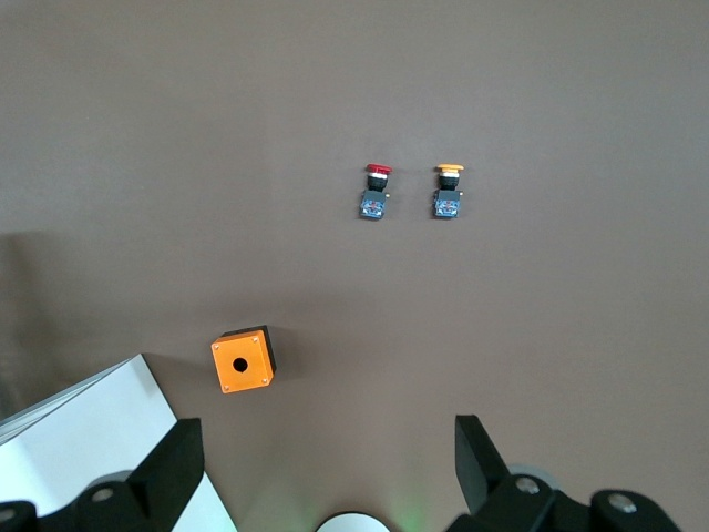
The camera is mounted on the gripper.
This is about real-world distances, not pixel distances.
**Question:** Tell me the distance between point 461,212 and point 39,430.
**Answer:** 59.6 centimetres

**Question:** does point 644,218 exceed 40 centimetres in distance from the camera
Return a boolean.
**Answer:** true

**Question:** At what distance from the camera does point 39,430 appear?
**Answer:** 44.3 centimetres

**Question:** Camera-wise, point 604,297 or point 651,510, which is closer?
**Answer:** point 651,510

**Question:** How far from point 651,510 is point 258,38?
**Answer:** 69.7 centimetres

